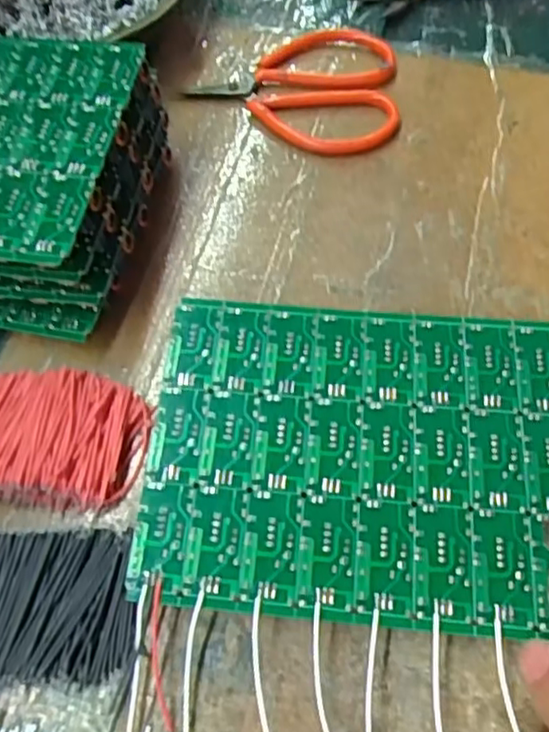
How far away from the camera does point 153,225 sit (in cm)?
29.5

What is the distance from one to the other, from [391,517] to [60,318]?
0.153 m

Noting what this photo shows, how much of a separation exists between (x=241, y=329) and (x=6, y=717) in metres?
0.155

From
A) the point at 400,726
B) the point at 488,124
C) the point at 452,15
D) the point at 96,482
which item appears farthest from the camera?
the point at 452,15

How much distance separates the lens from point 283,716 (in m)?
0.214

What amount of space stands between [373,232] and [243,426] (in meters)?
0.113

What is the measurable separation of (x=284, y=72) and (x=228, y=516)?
0.761 feet

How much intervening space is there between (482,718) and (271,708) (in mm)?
68

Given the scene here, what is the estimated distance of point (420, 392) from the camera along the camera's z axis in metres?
0.240

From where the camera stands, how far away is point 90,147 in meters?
0.246

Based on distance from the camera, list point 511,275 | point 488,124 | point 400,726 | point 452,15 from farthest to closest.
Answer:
point 452,15 > point 488,124 > point 511,275 > point 400,726

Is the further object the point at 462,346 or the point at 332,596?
the point at 462,346

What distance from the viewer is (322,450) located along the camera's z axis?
23.4 centimetres

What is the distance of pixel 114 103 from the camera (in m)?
0.255

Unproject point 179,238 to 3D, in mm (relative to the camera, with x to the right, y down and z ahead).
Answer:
(-45, -60, 293)

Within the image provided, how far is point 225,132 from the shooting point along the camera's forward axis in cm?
31.7

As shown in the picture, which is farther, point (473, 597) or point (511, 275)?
point (511, 275)

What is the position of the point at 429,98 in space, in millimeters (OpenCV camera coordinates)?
(82, -141, 320)

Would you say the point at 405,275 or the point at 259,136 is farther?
the point at 259,136

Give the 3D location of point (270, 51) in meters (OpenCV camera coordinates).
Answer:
(-0.002, -0.174, 0.335)

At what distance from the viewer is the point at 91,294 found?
0.817ft

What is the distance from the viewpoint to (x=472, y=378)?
24.0cm

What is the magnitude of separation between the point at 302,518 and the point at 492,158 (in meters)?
0.198
